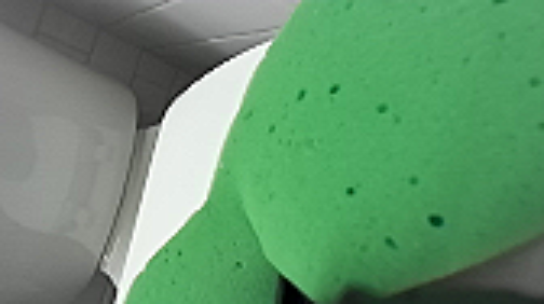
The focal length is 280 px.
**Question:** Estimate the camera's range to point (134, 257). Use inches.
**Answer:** 11.9

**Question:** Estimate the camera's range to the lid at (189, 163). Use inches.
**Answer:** 11.5

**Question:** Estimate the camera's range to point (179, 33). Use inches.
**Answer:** 16.0

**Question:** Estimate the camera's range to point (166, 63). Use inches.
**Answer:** 22.6

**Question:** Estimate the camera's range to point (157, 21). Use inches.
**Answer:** 15.3

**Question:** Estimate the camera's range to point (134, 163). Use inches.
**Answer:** 16.6

